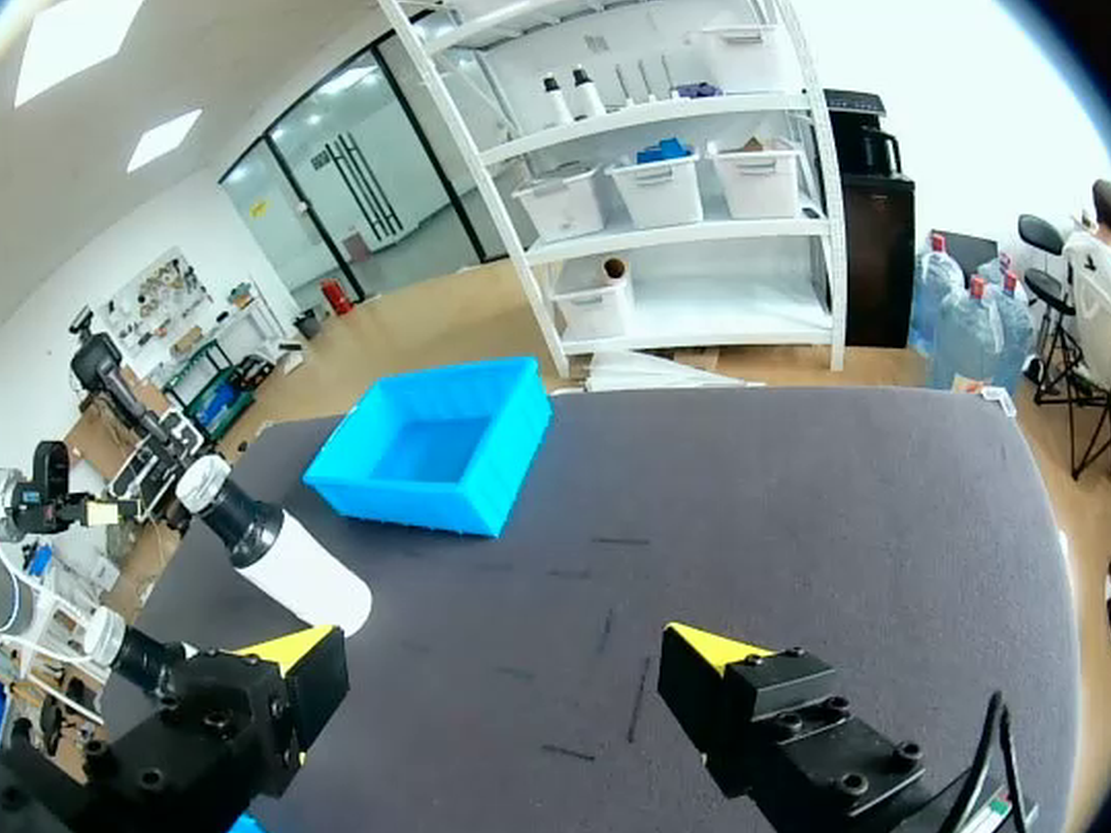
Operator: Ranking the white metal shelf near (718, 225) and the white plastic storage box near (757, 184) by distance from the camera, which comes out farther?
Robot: white metal shelf
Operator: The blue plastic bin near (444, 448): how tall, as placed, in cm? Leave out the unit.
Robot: 7.2
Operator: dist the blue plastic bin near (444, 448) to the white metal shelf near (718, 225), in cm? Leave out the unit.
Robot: 114.4
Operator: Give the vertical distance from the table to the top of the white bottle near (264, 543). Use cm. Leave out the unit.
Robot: 19.7
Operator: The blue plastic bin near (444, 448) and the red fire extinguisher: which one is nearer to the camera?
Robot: blue plastic bin
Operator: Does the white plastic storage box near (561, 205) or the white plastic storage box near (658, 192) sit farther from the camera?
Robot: white plastic storage box near (561, 205)
